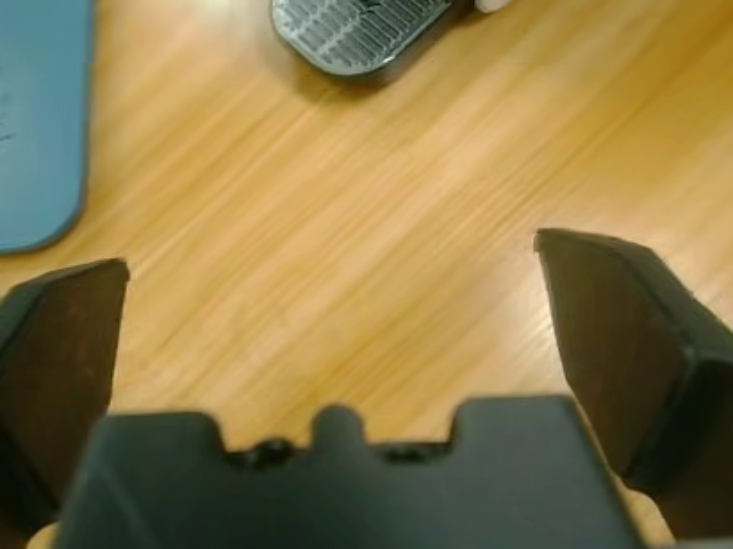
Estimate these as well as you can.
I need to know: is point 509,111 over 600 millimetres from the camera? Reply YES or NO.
NO

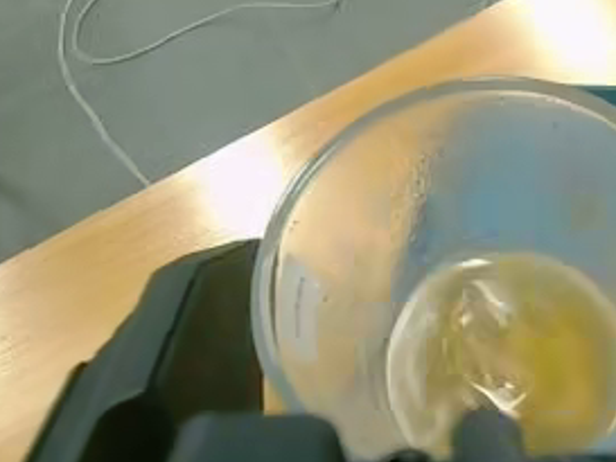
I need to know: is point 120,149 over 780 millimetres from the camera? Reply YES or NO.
YES

